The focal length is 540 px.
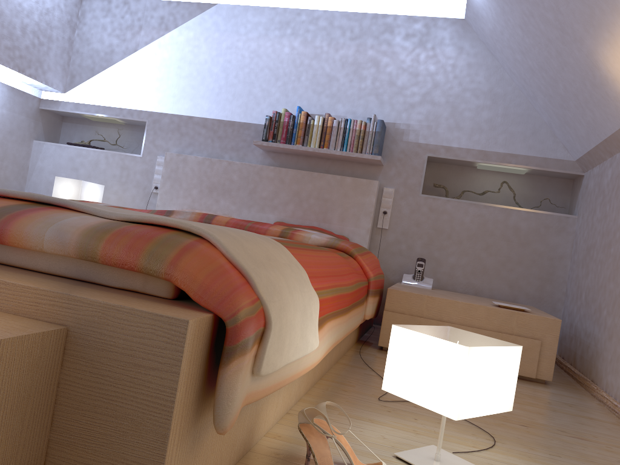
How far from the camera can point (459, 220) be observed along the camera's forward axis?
367 centimetres

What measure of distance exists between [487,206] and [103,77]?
125 inches

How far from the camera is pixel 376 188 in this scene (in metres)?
3.71

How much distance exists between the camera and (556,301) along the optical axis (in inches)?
138

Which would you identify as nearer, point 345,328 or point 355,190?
point 345,328

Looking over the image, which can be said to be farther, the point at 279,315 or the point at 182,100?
the point at 182,100

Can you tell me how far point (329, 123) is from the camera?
371cm

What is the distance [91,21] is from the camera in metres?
4.43

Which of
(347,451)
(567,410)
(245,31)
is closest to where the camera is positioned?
(347,451)

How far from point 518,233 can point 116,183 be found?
3.05m

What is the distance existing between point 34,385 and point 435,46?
358cm

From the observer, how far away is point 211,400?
973 mm

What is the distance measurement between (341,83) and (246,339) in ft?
10.7

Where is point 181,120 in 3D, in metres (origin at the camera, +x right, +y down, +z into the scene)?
(-1.00, -0.87, 4.19)

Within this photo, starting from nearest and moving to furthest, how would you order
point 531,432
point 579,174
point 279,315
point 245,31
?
point 279,315 → point 531,432 → point 579,174 → point 245,31

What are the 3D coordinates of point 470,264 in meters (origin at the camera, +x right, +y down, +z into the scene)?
(1.09, 0.22, 3.64)

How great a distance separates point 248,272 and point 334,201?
279 centimetres

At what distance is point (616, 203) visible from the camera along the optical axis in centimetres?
276

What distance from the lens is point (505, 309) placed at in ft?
9.01

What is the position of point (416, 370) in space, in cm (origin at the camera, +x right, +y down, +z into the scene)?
(26, 33, 130)

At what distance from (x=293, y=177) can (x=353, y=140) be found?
1.68 ft

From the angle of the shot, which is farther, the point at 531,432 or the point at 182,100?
the point at 182,100

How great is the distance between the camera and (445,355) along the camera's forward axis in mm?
1245
